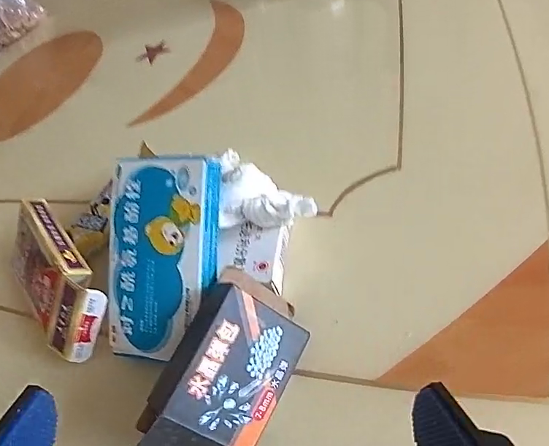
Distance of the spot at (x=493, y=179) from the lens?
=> roughly 263 millimeters
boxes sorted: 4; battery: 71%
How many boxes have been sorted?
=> 4 boxes
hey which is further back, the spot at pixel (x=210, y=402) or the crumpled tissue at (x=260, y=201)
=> the crumpled tissue at (x=260, y=201)
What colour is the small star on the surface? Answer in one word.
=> Brown
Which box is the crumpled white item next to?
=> The crumpled white item is next to the box with the yellow cartoon duck.
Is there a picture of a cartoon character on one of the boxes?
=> Yes, there is.
